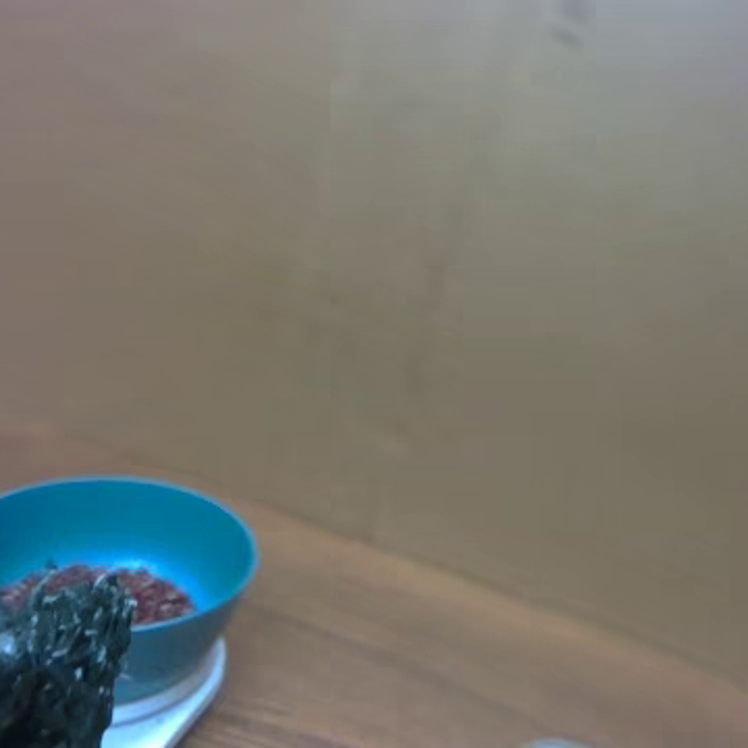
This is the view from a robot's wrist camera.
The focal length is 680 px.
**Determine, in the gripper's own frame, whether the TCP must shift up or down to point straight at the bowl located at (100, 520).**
In gripper coordinates, pointing straight at the bowl located at (100, 520) requires the gripper to move down.

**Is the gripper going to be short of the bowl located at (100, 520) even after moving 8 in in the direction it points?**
yes

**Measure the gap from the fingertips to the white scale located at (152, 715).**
The white scale located at (152, 715) is 37.0 cm away.

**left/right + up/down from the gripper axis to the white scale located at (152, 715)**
To center the white scale located at (152, 715) on the tool axis, the gripper moves 17.4 cm left and 26.4 cm down.

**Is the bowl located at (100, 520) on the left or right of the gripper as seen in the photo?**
Confirmed: left.

